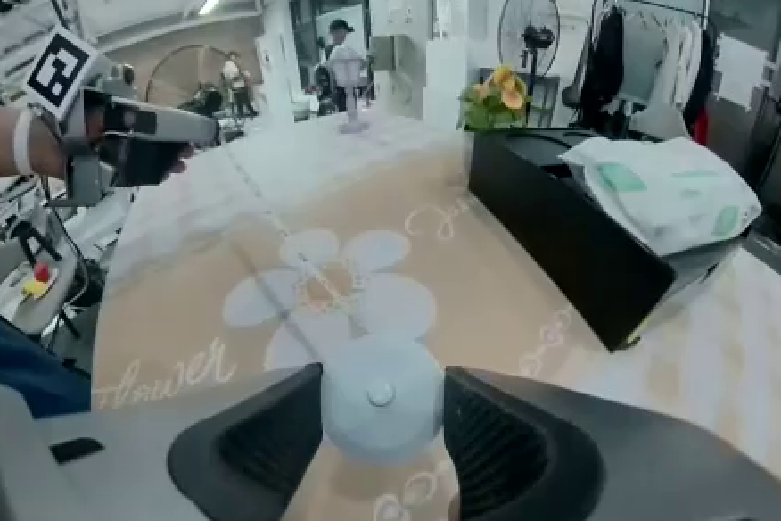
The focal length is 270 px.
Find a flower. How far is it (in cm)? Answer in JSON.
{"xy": [330, 291], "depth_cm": 22.6}
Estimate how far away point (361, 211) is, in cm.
32.5
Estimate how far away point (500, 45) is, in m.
2.334
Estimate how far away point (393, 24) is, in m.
2.646
